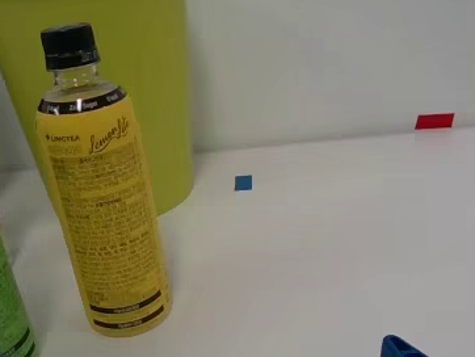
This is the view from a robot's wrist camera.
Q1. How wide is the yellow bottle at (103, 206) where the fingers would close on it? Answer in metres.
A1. 0.060 m

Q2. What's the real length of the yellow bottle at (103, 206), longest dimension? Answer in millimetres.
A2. 207 mm

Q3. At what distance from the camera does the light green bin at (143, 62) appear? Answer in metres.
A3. 0.447 m

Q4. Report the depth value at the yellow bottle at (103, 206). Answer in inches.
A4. 12.4 in

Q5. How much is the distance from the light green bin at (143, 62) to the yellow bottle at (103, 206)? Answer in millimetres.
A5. 183 mm

